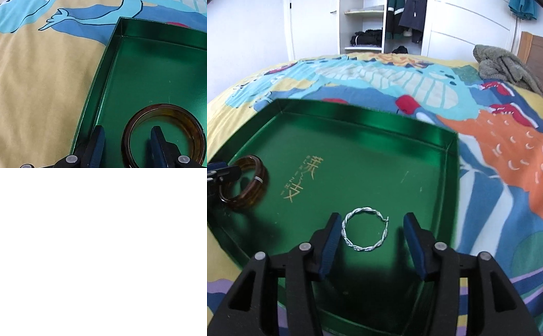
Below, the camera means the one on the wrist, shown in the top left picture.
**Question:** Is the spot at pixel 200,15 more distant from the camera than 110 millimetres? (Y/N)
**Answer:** Y

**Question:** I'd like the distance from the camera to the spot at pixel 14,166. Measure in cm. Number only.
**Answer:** 11.8

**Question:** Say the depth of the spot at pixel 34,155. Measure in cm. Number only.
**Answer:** 12.6

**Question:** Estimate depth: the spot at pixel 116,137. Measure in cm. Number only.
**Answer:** 13.1

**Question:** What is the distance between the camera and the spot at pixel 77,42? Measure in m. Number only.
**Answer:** 0.213

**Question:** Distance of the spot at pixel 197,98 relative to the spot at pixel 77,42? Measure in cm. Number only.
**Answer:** 17.1

